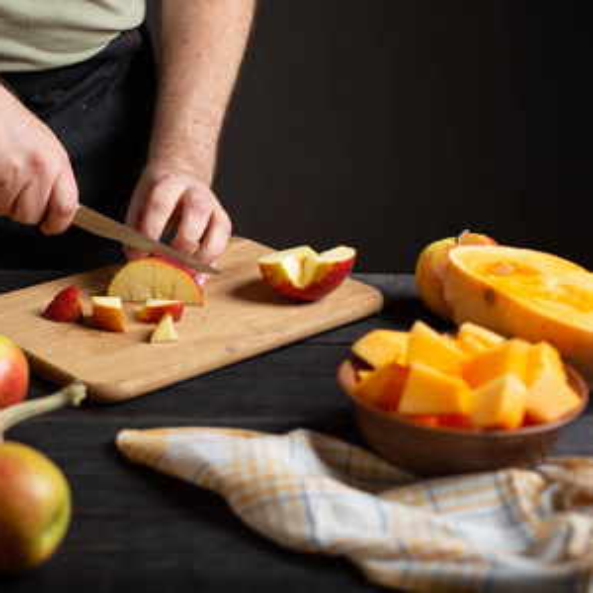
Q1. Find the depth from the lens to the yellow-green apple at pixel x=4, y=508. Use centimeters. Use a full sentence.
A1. From the viewpoint of this photo, the yellow-green apple at pixel x=4, y=508 is 85.5 cm away.

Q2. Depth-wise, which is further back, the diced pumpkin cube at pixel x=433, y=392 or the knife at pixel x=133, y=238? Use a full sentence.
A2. Between the diced pumpkin cube at pixel x=433, y=392 and the knife at pixel x=133, y=238, the more distant from the lens is the knife.

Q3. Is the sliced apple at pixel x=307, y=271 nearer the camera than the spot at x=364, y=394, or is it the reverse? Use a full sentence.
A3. Between the sliced apple at pixel x=307, y=271 and the spot at x=364, y=394, the one more in the foreground is the spot at x=364, y=394.

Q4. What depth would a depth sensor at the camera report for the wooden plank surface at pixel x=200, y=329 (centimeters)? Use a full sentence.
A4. From where the picture was taken, the wooden plank surface at pixel x=200, y=329 is about 117.8 cm away.

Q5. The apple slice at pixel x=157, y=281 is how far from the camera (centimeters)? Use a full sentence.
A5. Measured from the camera, the apple slice at pixel x=157, y=281 is 123.4 cm away.

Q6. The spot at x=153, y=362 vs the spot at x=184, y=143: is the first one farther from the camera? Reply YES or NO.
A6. NO.

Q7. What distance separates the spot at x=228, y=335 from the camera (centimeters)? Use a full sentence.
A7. The z-distance from the camera to the spot at x=228, y=335 is 116.5 cm.

